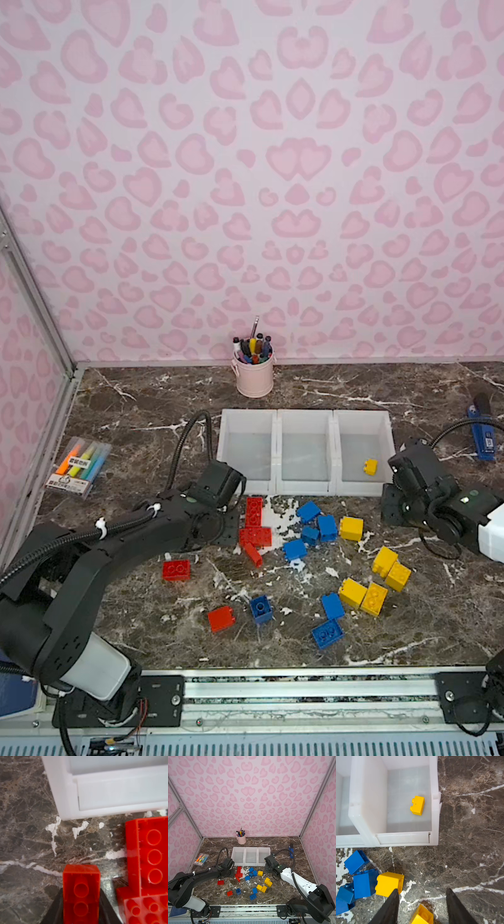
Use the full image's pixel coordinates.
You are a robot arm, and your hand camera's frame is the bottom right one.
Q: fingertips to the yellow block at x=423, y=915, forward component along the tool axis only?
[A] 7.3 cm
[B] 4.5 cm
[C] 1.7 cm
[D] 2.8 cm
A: [D] 2.8 cm
